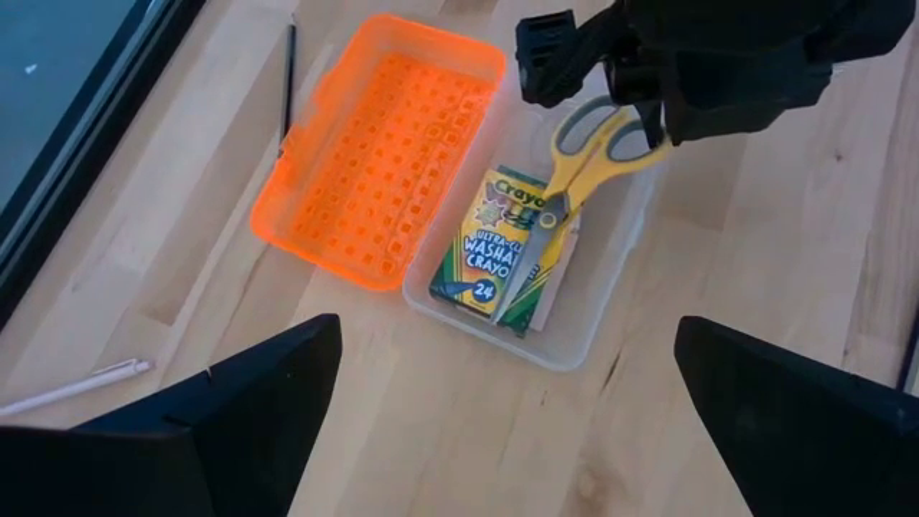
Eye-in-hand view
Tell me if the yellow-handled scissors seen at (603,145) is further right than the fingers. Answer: Yes.
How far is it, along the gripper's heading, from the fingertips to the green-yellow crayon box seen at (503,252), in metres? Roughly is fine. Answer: 0.20 m.
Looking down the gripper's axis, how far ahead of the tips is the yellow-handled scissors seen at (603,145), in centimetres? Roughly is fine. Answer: 25 cm.
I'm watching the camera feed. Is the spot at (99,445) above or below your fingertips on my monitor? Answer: Below.
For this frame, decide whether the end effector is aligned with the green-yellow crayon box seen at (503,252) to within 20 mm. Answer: No.
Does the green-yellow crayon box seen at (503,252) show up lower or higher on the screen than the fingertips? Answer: Higher.
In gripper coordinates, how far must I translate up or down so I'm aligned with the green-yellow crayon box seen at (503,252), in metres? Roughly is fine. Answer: 0.04 m down.
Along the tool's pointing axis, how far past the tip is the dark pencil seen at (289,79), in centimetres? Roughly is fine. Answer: 36 cm.
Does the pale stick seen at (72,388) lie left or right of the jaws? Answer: Left.
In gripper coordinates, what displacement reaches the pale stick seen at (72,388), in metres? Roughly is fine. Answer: 0.32 m left, 0.16 m down, 0.21 m forward.
